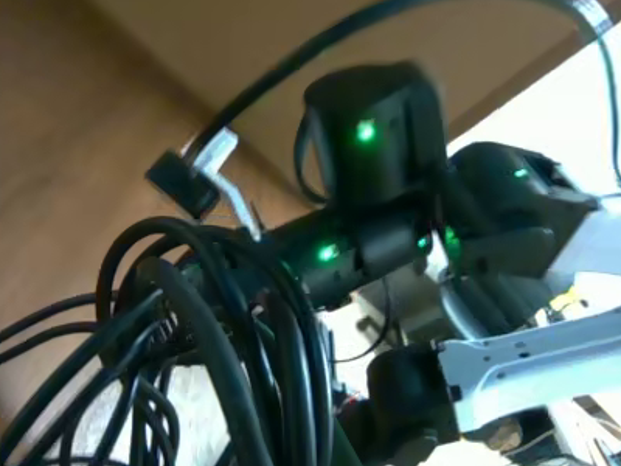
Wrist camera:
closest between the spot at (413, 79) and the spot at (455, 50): the spot at (413, 79)
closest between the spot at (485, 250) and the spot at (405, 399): the spot at (485, 250)
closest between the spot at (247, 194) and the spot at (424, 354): the spot at (424, 354)
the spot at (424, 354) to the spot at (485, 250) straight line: 7.2 in
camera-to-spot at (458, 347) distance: 17.0 in
